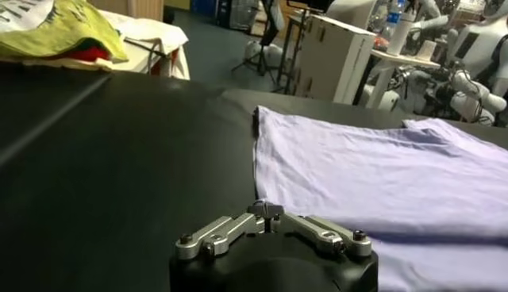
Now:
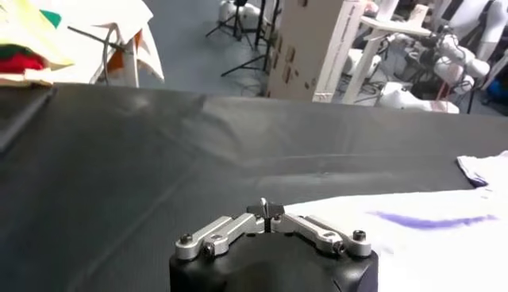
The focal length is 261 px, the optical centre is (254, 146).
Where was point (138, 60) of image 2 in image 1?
[172, 75]
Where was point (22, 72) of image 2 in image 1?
[94, 60]
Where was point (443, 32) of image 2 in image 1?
[454, 68]
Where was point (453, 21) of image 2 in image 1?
[466, 59]
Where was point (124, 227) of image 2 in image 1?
[159, 148]
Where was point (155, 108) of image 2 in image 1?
[185, 91]
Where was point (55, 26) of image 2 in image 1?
[118, 36]
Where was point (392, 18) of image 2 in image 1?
[402, 52]
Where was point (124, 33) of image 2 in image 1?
[165, 47]
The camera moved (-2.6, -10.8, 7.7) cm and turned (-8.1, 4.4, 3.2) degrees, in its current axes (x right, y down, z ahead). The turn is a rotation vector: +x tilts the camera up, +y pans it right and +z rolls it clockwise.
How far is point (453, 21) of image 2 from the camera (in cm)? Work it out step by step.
In image 1: (466, 59)
Lens distortion: small
Without the rotation = (466, 59) rotated by (8.1, -4.4, -3.2) degrees = (440, 11)
Parallax in x = 440 - 453 = -13 px
Pixels from centre = 440 - 254 = 186 px
Depth = (focal length · move right - pixels from centre · move ahead) / parallax = (261 · (-2.6) - 186 · 7.7) / (-13) = (-678.6 - 1432.2) / (-13) = -2110.8 / (-13) = 162.4 cm
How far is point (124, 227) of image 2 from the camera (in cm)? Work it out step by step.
In image 1: (159, 148)
Lens distortion: small
Without the rotation = (159, 148) rotated by (8.1, -4.4, -3.2) degrees = (134, 116)
Parallax in y = 116 - 227 = -111 px
Pixels from centre = 116 - 146 = -30 px
Depth = (focal length · move down - pixels from centre · move ahead) / parallax = (261 · (-10.8) - (-30) · 7.7) / (-111) = (-2818.8 - (-231)) / (-111) = -2587.8 / (-111) = 23.3 cm
